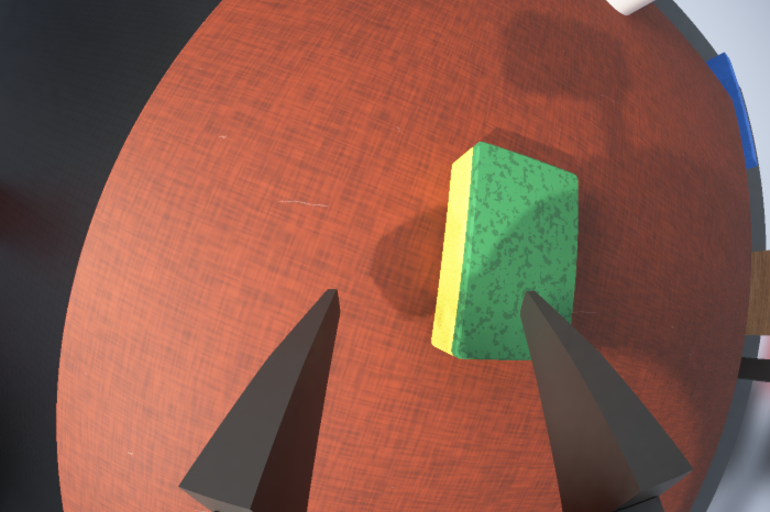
1. Which way must you shift to be aligned with the spot at pixel [462, 13]: left or right?
I'm going with right.
2. If the jaws kept going straight ahead, would they pass within 0.02 metres of the spot at pixel [314, 297]? (Y/N)
N
3. The gripper needs to line up with the sponge at [504, 251]; what side-to-side move does that take?
0.030 metres right, roughly.
